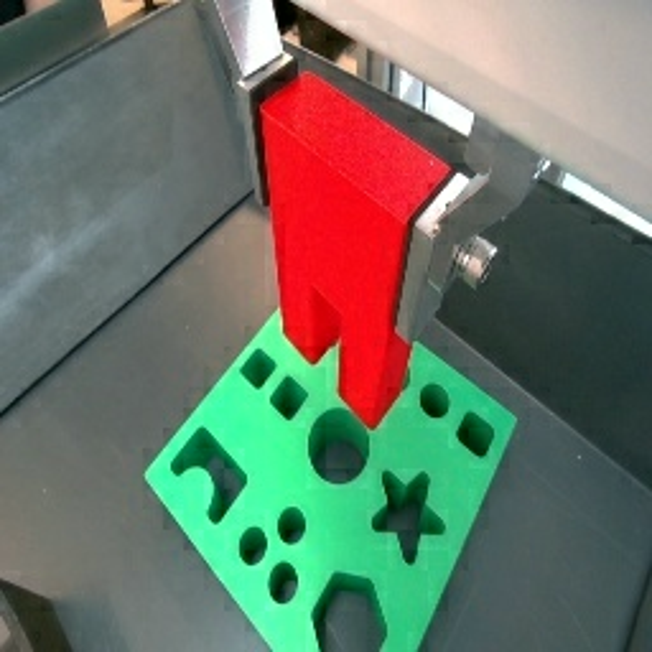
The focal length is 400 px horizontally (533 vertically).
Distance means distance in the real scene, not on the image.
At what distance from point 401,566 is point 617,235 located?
249 mm

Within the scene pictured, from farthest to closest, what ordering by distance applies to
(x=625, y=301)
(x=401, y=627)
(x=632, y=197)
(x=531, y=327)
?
1. (x=531, y=327)
2. (x=625, y=301)
3. (x=401, y=627)
4. (x=632, y=197)

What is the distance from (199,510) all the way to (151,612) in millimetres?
84

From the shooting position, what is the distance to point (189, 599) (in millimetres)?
336

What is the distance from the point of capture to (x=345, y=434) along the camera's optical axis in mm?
382

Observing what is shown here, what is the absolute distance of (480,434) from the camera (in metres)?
0.357

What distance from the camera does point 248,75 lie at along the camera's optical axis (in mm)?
132

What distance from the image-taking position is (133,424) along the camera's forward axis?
415mm

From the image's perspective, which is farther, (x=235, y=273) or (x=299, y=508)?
(x=235, y=273)

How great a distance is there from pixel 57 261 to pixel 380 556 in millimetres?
425

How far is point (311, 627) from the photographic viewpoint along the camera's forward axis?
279 mm

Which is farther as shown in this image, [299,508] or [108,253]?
[108,253]

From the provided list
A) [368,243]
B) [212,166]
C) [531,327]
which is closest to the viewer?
[368,243]

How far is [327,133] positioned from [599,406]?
14.18 inches

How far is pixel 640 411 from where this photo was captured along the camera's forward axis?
336 millimetres

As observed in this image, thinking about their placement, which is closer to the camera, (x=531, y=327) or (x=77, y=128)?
(x=531, y=327)

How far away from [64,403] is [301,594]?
0.311 meters

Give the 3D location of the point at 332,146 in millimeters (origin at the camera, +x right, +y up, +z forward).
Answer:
(4, 42, 123)

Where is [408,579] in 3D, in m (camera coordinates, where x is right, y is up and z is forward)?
(0.066, -0.140, 0.290)

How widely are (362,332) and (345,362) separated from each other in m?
0.026

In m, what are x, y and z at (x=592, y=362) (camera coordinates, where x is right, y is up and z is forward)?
(0.243, -0.025, 0.350)

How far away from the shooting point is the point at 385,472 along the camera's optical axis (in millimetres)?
331

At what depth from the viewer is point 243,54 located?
0.129 metres
